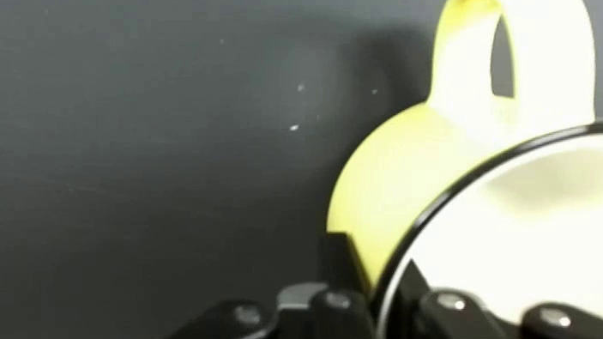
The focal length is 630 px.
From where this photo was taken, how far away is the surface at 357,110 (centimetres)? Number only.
20.8
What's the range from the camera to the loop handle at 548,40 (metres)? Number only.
0.144
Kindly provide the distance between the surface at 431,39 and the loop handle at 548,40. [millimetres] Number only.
64
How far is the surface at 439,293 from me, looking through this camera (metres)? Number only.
0.134
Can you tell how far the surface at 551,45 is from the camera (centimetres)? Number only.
14.4
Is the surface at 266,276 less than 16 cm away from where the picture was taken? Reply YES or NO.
NO
